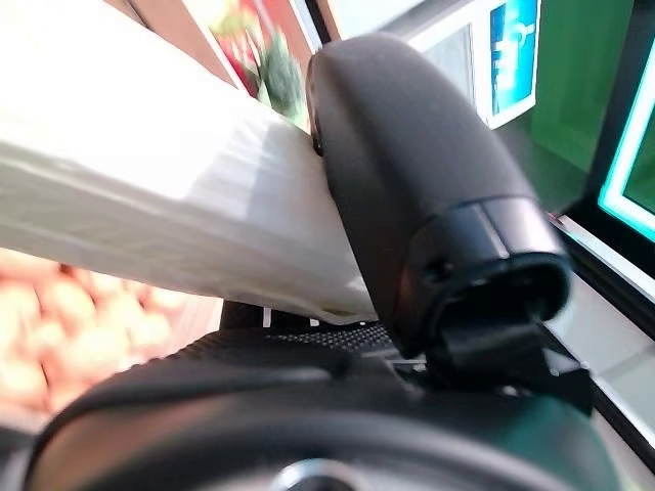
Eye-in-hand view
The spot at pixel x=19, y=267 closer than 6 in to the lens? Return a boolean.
false
